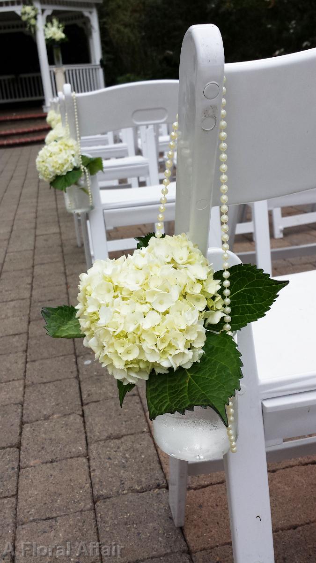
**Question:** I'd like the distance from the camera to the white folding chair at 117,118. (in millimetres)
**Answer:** approximately 2527 millimetres

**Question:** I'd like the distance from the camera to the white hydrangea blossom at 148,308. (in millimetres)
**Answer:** approximately 1015 millimetres

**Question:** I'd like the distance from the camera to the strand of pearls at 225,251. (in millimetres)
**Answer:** approximately 1072 millimetres

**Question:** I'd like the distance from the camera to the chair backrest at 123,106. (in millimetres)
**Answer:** approximately 2525 millimetres

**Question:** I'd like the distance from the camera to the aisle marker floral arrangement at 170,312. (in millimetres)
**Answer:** approximately 1007 millimetres

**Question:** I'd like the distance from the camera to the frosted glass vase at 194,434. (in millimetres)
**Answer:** approximately 1055 millimetres

